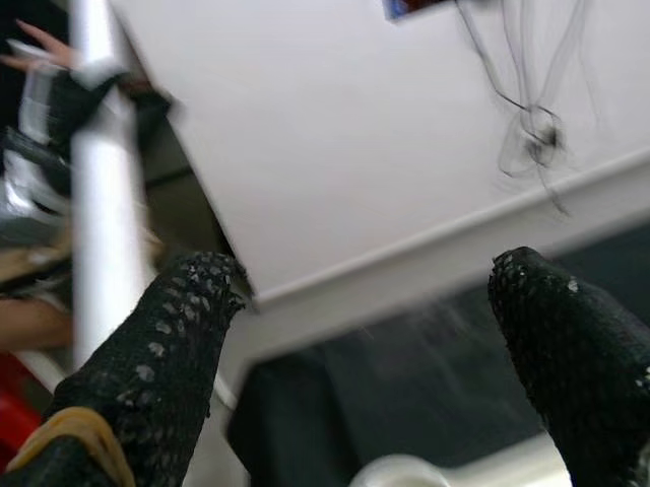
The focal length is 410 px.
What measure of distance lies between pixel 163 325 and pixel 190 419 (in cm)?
1.7

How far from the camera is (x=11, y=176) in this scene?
0.988 ft

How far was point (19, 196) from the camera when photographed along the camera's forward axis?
1.003 feet

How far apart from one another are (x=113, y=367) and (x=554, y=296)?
0.077 metres

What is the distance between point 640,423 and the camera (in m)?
0.056

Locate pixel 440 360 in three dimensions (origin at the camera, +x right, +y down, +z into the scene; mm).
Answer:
(83, 90, 295)

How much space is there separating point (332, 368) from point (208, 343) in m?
0.254

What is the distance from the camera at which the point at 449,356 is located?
0.296 meters

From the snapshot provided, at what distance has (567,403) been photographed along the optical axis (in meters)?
0.069

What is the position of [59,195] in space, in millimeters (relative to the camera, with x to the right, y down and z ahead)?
(-202, -32, 307)

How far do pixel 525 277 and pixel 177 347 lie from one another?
0.069m

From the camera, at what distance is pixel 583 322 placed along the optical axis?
7.0 cm

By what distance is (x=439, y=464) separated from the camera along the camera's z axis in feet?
0.741

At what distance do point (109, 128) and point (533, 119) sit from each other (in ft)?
4.528

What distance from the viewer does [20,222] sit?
31.4 centimetres

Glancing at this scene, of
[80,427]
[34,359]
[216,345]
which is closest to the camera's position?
[80,427]

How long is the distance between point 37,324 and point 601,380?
3.422 feet

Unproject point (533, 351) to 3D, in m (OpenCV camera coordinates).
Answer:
(0.041, 0.023, 0.080)

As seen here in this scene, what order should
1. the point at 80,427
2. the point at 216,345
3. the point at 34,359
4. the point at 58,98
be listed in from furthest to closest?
1. the point at 34,359
2. the point at 58,98
3. the point at 216,345
4. the point at 80,427

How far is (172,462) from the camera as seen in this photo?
64 millimetres

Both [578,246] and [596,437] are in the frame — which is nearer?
[596,437]

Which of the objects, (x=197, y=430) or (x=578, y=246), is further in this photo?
(x=578, y=246)

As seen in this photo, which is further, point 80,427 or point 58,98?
point 58,98
